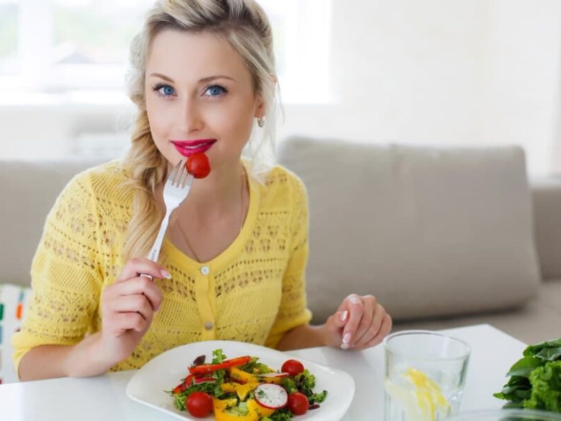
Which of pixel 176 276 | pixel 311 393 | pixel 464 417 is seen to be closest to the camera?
pixel 464 417

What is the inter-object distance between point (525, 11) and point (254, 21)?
2837mm

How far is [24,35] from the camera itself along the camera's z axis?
358cm

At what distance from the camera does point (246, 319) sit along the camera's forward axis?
1.45 metres

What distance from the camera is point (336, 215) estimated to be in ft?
7.40

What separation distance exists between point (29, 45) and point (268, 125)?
8.18 feet

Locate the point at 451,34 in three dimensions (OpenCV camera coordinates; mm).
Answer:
(940, -971, 4144)

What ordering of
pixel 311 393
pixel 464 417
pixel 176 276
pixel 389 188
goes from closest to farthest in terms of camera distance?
pixel 464 417
pixel 311 393
pixel 176 276
pixel 389 188

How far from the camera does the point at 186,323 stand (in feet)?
4.53

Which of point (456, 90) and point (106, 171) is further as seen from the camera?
point (456, 90)

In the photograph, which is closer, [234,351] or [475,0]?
[234,351]

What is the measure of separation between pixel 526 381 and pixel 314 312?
1.37m

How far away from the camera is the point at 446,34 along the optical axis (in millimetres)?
4144

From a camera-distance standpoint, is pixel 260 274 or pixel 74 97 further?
pixel 74 97

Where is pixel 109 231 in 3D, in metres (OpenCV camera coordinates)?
(-0.30, 0.04, 1.33)

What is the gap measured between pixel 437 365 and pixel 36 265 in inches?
30.9

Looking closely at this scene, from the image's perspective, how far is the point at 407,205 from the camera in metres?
2.34

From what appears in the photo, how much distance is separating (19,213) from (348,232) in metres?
0.94

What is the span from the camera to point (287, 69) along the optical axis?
13.4 ft

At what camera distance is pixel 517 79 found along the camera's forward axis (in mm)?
3925

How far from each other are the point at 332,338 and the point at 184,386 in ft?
1.16

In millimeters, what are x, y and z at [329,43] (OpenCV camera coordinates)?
(253, -870, 3910)

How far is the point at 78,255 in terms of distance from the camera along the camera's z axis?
1299 millimetres
